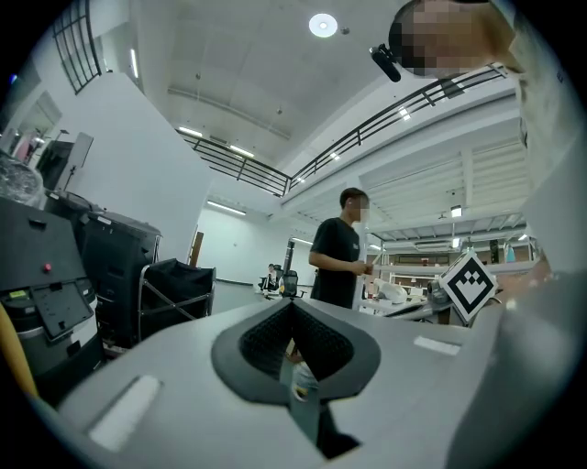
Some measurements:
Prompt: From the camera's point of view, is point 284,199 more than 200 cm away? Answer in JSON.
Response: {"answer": true}

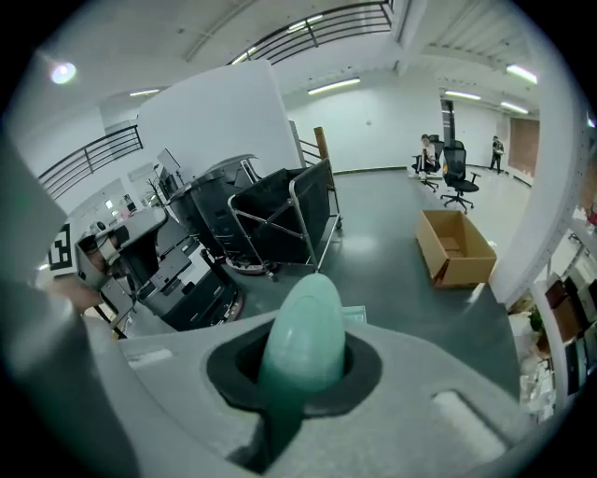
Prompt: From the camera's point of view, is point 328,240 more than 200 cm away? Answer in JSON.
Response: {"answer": false}

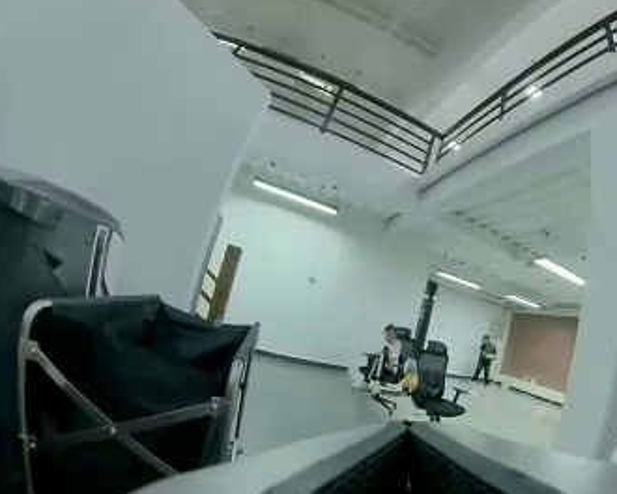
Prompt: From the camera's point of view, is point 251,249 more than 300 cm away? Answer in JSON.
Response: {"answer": true}

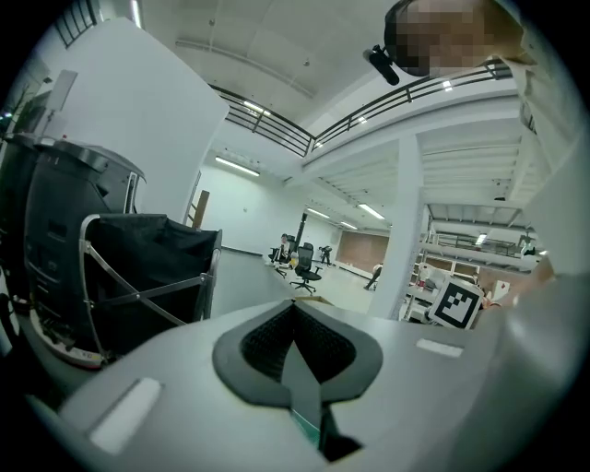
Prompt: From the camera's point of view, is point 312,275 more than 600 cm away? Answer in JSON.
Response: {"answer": false}

